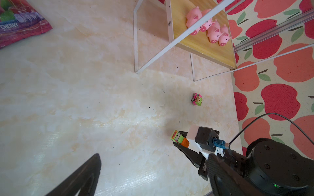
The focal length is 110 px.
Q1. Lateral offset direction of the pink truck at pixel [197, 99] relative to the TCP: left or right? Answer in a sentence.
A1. To reach the pink truck at pixel [197, 99], the hand has to go right.

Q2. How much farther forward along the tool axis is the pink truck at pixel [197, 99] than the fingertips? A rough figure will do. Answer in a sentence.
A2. For the fingertips to be even with the pink truck at pixel [197, 99], the arm must advance 13 inches.

